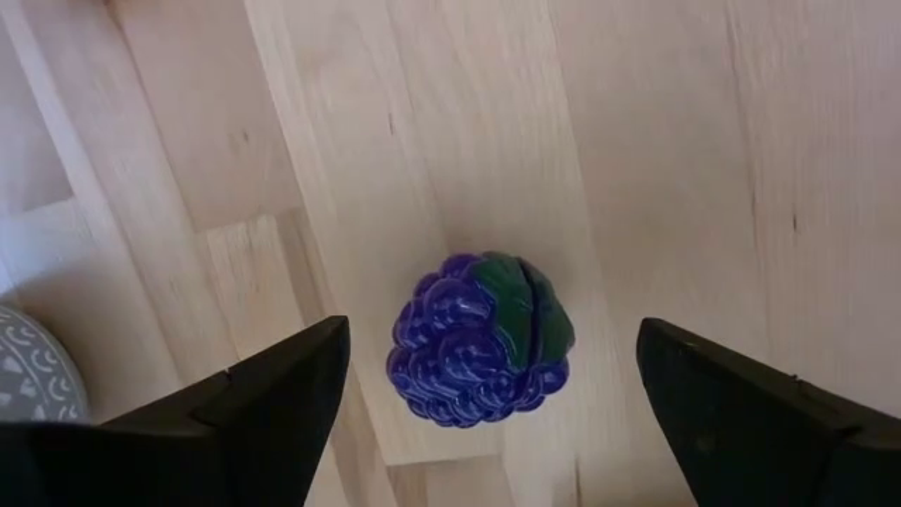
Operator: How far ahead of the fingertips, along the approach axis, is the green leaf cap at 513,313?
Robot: 0.6 cm
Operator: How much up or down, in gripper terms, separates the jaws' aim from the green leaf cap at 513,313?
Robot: up: 0.3 cm
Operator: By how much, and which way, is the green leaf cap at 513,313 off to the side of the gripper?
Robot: right: 0.4 cm
